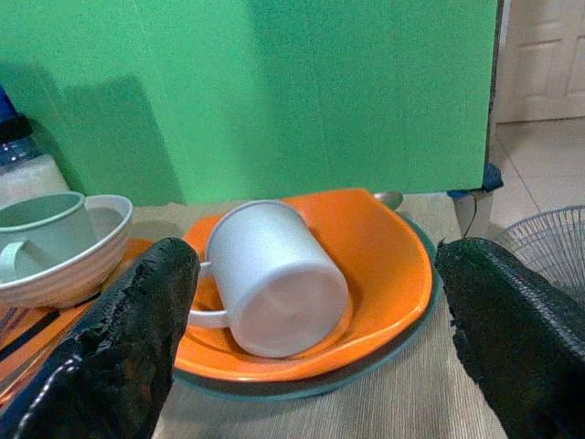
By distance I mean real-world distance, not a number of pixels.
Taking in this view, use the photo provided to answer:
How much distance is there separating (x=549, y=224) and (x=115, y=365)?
2.601 ft

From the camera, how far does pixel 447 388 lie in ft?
0.719

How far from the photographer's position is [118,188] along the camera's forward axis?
537 millimetres

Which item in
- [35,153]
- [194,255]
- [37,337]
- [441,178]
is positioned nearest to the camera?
[194,255]

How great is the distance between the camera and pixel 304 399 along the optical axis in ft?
0.749

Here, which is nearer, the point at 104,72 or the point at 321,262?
the point at 321,262

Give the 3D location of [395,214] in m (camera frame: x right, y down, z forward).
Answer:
(0.080, -0.003, 0.279)

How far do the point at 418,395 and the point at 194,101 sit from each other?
0.374 meters

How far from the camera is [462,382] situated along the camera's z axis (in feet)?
0.727

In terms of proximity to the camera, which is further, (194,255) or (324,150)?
(324,150)

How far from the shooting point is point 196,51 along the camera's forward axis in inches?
15.82

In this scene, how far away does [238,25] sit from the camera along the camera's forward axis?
1.233ft

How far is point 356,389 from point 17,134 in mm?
507

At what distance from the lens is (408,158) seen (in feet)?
1.322

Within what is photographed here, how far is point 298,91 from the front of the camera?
395 millimetres

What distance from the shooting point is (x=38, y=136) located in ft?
1.730

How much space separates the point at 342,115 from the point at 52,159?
0.407m

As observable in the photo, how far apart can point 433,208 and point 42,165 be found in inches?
19.84

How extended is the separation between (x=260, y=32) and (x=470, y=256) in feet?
1.167

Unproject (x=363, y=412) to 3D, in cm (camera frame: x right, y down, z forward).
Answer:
(4.3, 11.2, 21.4)

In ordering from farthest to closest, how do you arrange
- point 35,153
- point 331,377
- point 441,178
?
1. point 35,153
2. point 441,178
3. point 331,377

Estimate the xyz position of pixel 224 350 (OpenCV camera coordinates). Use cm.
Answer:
(-4.1, 8.3, 23.4)

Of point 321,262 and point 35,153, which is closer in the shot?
point 321,262
